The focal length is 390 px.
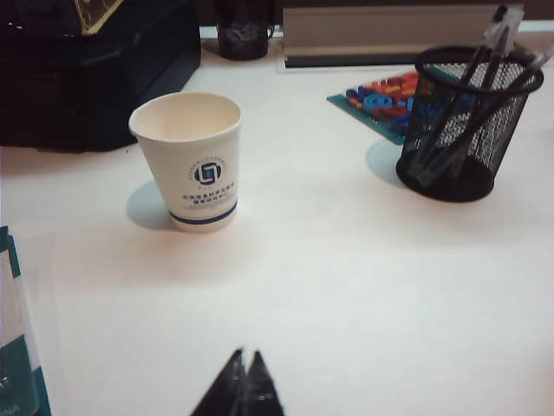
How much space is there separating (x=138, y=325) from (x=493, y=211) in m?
0.279

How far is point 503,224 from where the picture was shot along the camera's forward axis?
0.305 m

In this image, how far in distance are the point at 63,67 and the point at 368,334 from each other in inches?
12.81

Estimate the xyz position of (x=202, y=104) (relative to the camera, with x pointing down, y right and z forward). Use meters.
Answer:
(-0.077, -0.055, 0.295)

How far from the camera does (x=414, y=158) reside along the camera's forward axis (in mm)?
329

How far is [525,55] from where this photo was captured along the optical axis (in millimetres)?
303

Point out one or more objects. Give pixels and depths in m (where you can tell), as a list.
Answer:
- pen container (459, 130): 0.288 m
- grey-clear pen (496, 33)

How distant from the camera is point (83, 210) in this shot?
32.8 centimetres

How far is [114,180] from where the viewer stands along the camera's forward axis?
14.14 inches

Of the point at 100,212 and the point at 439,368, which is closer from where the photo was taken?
the point at 439,368

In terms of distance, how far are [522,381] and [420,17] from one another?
558mm

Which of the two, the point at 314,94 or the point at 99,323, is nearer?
the point at 99,323

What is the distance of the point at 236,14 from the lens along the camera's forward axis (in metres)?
0.549

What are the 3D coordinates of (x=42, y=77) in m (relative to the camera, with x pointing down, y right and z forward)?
(-0.114, -0.203, 0.348)

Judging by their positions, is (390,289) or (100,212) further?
(100,212)

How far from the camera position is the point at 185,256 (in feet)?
0.938

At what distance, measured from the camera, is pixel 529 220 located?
30.7 centimetres

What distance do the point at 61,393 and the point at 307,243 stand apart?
17.4cm
